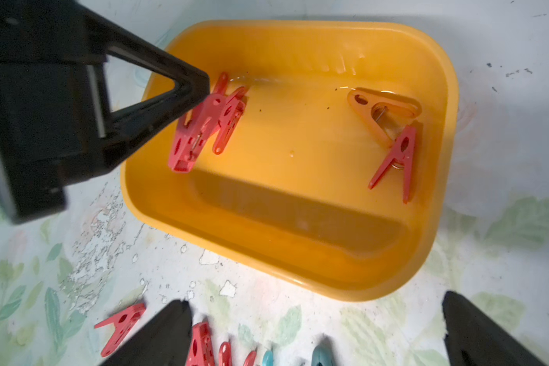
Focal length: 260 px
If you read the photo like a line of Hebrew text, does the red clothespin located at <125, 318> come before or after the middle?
After.
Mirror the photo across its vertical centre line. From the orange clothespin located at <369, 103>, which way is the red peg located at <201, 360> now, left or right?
Right.
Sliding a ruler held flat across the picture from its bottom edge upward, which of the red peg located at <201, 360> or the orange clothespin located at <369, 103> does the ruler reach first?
The red peg.
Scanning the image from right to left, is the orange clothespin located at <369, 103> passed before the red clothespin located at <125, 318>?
Yes.
